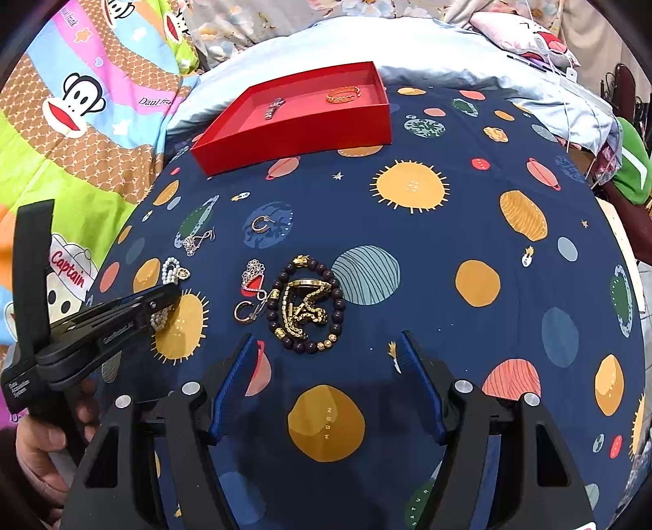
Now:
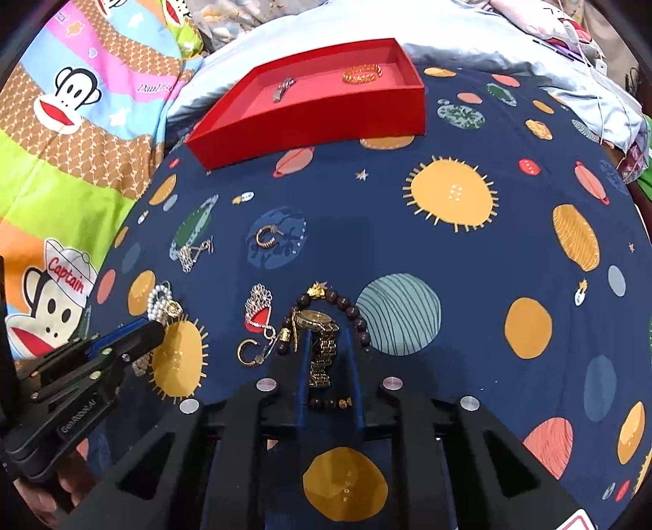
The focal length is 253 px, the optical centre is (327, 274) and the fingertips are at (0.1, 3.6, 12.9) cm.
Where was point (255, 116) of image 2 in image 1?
[250, 130]
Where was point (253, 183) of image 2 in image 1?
[248, 185]
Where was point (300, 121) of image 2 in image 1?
[288, 134]
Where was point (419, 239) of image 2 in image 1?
[382, 220]
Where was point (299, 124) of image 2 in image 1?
[287, 137]
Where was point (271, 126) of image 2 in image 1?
[263, 139]
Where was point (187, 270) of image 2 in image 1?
[191, 254]
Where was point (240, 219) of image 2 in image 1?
[238, 213]
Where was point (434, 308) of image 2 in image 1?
[394, 269]
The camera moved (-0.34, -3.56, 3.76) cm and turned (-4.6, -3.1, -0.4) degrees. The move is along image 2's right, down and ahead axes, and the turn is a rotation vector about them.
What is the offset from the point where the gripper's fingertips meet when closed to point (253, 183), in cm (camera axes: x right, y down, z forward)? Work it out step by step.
Same point in image 1: (248, 185)
Lens distortion: too large to triangulate
Depth by eye ≈ 21.6 cm
Right of the camera ≈ -6.9 cm
Down from the camera ≈ -8.4 cm
From the fingertips = (right, down, depth) - fingertips = (-6.9, -8.4, 21.6) - (0.1, 3.6, 12.9) = (-7.0, -12.0, 8.7) cm
Is that point where the fingertips would close? no
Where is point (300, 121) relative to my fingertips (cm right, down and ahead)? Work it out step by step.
Same point in image 1: (288, 134)
Lens distortion: large, but it mostly cancels out here
With the camera's turn undone = (288, 134) rotated by (4.6, 3.1, 0.4) degrees = (301, 107)
Parallax in y = 107 - 121 = -14 px
Pixels from centre = 107 - 274 = -167 px
Depth = (focal length × move down - pixels from centre × move ahead) / parallax = (253 × (-3.56) - (-167) × 3.76) / (-14) = (-900.68 - (-627.92)) / (-14) = -272.76 / (-14) = 19.5 cm
Right of the camera ≈ -2.4 cm
Down from the camera ≈ -13.7 cm
From the fingertips = (right, down, depth) - fingertips = (-2.4, -13.7, 19.5) - (0.1, 3.6, 12.9) = (-2.5, -17.3, 6.6) cm
Is that point where the fingertips would close? no
